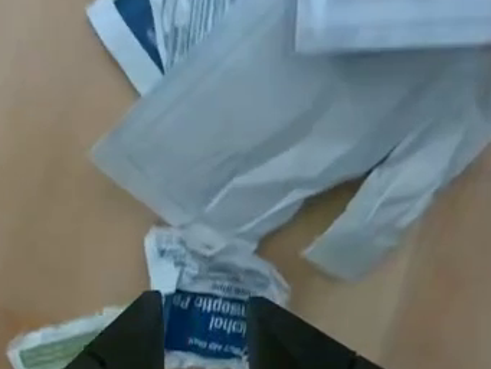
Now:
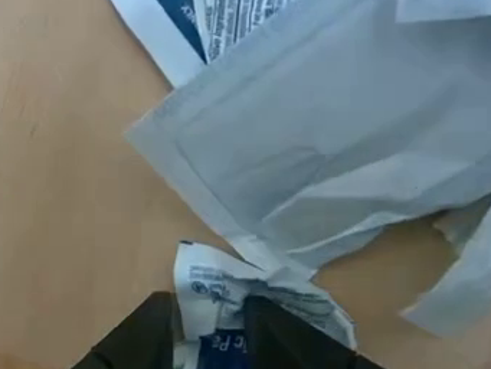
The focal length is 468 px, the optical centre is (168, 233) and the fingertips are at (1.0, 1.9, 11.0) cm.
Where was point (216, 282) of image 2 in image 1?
[175, 249]
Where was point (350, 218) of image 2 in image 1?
[274, 197]
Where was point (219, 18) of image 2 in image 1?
[174, 41]
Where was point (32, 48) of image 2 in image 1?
[32, 65]
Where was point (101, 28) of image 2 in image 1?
[84, 49]
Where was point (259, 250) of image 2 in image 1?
[207, 233]
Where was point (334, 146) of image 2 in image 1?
[248, 144]
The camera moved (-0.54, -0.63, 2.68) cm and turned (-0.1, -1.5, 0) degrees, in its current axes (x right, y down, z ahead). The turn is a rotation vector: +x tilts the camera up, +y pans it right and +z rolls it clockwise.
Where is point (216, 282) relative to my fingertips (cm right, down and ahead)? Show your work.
Same point in image 1: (175, 249)
Lens distortion: small
With the camera's turn undone = (175, 249) rotated by (0.1, 1.5, 0) degrees = (187, 248)
Parallax in y = 248 - 282 = -34 px
Pixels from centre = 248 - 233 = 15 px
Depth = (focal length · move down - pixels from centre · move ahead) / parallax = (468 · (-0.63) - 15 · 2.68) / (-34) = (-294.84 - 40.2) / (-34) = -335.04 / (-34) = 9.9 cm
Right of the camera = (x - centre x) · depth / focal length = (216 - 168) · 9.9 / 468 = 1.0 cm
Down from the camera = (y - centre y) · depth / focal length = (282 - 233) · 9.9 / 468 = 1.0 cm
From the fingertips = (right, down, depth) - fingertips = (1.0, 1.0, 9.9) - (1.0, 1.9, 11.0) = (0.0, -0.9, -1.1) cm
If I closed now, would that point be between the fingertips? maybe
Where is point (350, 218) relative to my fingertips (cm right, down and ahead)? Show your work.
Same point in image 1: (274, 197)
Lens distortion: small
With the camera's turn undone = (274, 197) rotated by (0.1, 1.5, 0) degrees = (287, 196)
Parallax in x = 287 - 350 = -63 px
Pixels from centre = 287 - 168 = 119 px
Depth = (focal length · move right - pixels from centre · move ahead) / parallax = (468 · (-0.54) - 119 · 2.68) / (-63) = (-252.72 - 318.92) / (-63) = -571.64 / (-63) = 9.1 cm
Right of the camera = (x - centre x) · depth / focal length = (350 - 168) · 9.1 / 468 = 3.5 cm
Down from the camera = (y - centre y) · depth / focal length = (218 - 233) · 9.1 / 468 = -0.3 cm
From the fingertips = (right, down, depth) - fingertips = (3.5, -0.3, 9.1) - (1.0, 1.9, 11.0) = (2.5, -2.2, -1.9) cm
If I closed now, would that point be between the fingertips? no
